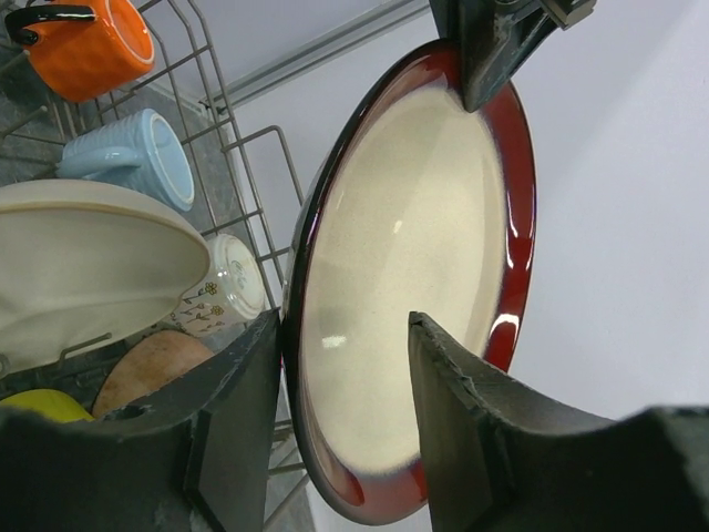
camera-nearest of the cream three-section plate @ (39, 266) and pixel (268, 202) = The cream three-section plate @ (39, 266)
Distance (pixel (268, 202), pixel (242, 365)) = 740 millimeters
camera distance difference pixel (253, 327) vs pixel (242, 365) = 27 millimeters
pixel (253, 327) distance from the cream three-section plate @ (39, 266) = 195 millimeters
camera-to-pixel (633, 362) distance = 612 millimeters
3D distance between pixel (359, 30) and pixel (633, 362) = 624 millimeters
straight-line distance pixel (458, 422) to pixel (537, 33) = 161 millimeters
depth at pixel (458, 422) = 78 millimeters
